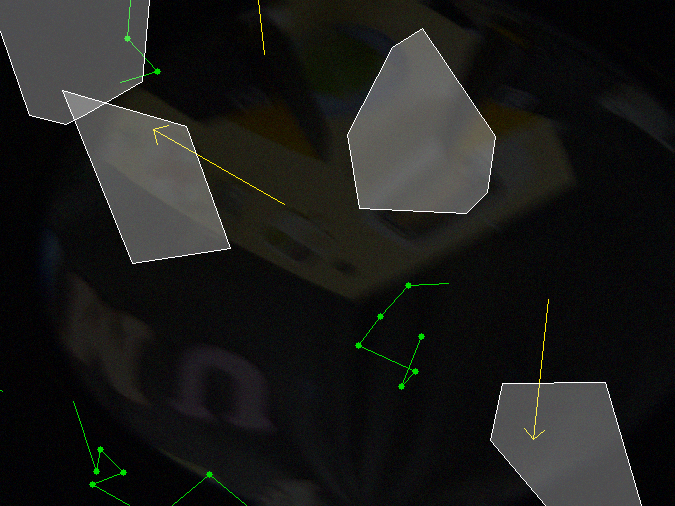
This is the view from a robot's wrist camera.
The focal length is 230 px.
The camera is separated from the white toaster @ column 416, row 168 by twenty centimetres.
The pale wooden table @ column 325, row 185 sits forty-three centimetres from the camera.
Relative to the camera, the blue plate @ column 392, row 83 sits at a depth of twenty-four centimetres.
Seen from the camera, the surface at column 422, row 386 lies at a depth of fifty-five centimetres.
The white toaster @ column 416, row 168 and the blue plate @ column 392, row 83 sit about nineteen centimetres from each other.
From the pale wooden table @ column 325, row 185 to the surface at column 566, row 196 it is seventy-seven centimetres.
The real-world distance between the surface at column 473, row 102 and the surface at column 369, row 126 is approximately thirty centimetres.
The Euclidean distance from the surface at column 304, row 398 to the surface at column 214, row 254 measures sixty-one centimetres.
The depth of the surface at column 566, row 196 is forty-five centimetres.
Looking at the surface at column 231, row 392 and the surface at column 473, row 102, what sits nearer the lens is the surface at column 473, row 102.
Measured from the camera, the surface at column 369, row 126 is thirty-two centimetres away.
